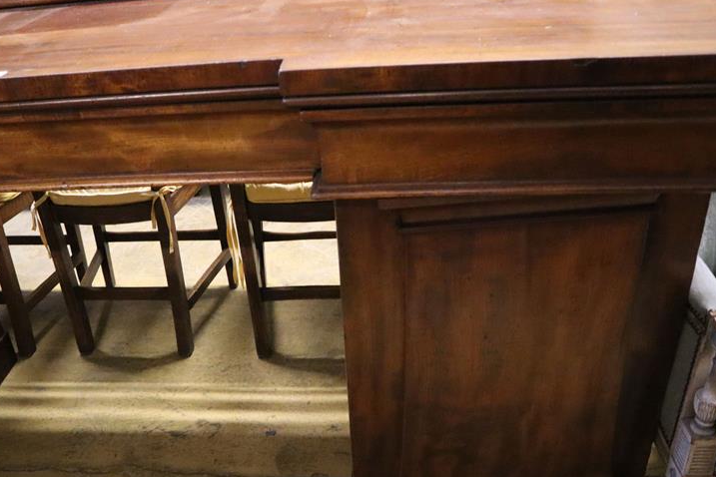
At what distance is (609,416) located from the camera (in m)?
1.24

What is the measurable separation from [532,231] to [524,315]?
0.55 feet

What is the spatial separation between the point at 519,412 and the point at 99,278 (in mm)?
2070

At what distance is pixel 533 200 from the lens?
102 centimetres

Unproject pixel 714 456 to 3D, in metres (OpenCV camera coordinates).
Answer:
(0.64, 0.40, 1.20)

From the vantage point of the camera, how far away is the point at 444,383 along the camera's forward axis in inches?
46.7

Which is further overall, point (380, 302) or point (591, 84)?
point (380, 302)

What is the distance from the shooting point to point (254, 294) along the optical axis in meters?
2.08

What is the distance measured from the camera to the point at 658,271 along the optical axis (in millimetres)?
1098

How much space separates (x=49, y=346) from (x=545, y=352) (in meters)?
1.84

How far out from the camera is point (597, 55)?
78cm

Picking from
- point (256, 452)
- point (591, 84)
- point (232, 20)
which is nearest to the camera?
point (591, 84)

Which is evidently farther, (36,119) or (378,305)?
(378,305)

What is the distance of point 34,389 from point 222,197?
0.91 metres

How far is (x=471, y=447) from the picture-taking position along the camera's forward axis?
126cm

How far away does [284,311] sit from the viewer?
7.96 ft

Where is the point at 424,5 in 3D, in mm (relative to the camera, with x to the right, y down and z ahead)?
(108, -384, 1093)

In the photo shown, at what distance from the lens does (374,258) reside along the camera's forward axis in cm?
106

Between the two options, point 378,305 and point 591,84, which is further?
point 378,305

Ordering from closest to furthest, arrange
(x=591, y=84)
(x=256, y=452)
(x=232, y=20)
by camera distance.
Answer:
(x=591, y=84), (x=232, y=20), (x=256, y=452)

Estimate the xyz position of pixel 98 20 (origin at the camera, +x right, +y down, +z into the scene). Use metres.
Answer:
(-0.47, -0.40, 1.15)

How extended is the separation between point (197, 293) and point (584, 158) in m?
1.66

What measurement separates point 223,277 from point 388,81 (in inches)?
79.1
